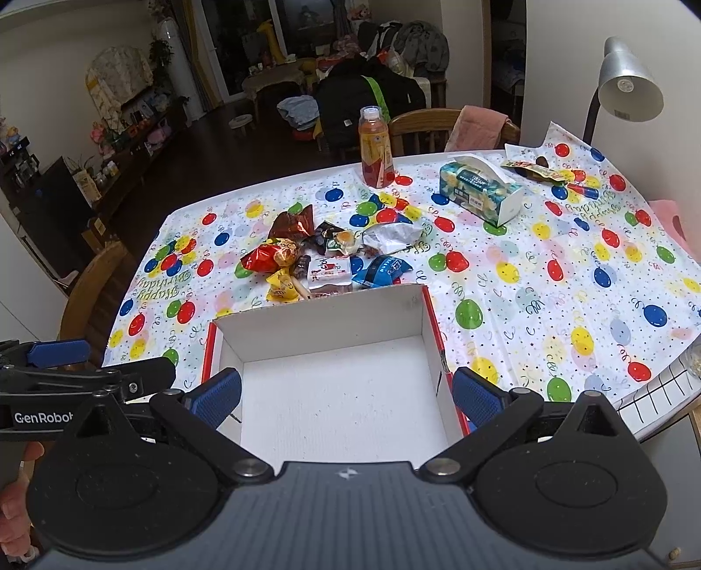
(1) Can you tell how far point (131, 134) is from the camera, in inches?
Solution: 104.2 inches
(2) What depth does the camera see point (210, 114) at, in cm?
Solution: 394.6 centimetres
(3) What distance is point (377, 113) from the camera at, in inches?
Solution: 23.7 inches
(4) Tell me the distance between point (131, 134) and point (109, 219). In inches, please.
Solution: 47.9 inches
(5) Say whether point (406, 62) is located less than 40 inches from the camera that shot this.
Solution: no
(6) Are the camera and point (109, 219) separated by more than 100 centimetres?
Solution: yes
